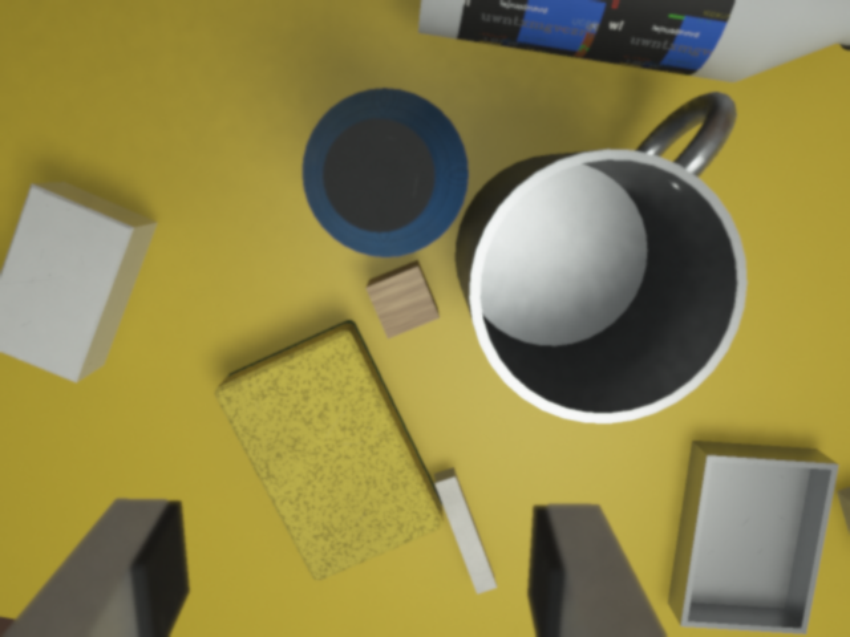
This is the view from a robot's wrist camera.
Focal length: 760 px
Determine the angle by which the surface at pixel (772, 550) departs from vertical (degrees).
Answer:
90
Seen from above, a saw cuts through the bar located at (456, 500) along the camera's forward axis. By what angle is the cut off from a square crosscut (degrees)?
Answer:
70
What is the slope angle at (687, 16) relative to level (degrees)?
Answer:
35
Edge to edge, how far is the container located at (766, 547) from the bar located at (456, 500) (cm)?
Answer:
9
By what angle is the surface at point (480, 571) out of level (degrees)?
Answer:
0
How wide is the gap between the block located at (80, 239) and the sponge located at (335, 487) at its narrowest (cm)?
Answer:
5
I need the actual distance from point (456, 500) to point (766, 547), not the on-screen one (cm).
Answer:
16
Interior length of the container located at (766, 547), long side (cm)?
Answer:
8
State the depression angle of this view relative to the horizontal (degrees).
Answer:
79
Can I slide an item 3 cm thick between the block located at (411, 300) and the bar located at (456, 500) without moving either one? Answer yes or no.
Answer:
yes
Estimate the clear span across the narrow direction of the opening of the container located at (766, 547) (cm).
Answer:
6
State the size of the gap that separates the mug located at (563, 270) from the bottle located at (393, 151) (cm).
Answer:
1
